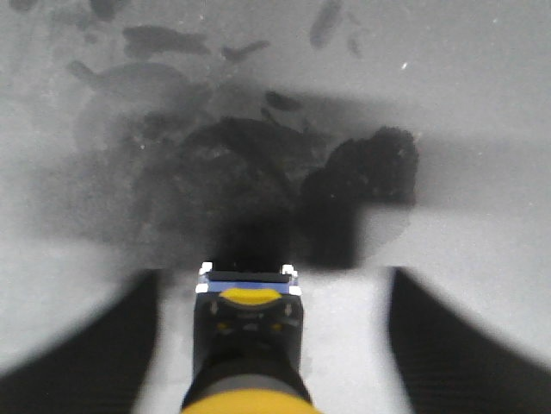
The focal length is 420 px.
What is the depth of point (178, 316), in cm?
14.3
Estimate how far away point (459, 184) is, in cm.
14.1
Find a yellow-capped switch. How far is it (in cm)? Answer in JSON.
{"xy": [242, 297], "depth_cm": 11.1}
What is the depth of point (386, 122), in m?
0.136
